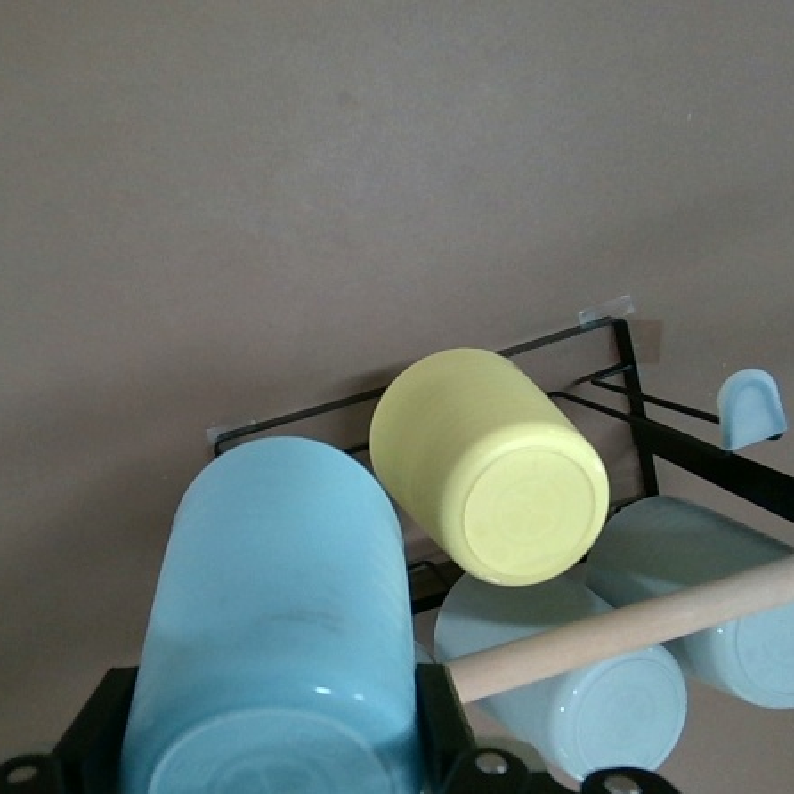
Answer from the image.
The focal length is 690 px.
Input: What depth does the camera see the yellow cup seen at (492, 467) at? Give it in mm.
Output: 218
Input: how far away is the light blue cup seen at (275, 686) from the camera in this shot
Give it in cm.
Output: 12.5
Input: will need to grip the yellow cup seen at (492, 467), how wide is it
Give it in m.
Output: 0.061
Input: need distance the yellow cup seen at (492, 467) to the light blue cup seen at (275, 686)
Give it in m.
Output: 0.117
